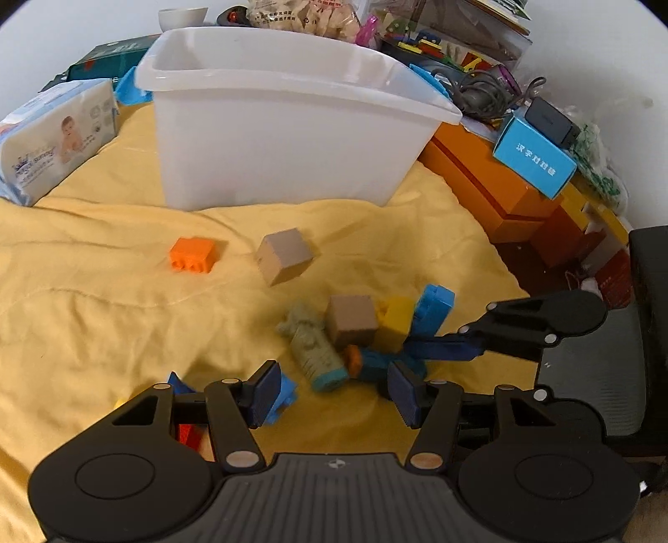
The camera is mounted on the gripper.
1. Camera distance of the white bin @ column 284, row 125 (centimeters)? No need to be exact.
around 20cm
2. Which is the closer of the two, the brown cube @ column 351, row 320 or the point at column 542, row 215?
the brown cube @ column 351, row 320
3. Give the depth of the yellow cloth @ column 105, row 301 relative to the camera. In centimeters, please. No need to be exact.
around 18cm
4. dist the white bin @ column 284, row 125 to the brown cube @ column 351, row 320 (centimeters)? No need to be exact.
around 15cm
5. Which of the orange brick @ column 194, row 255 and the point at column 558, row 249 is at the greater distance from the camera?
the point at column 558, row 249
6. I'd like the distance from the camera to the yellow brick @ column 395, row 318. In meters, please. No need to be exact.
around 0.21m
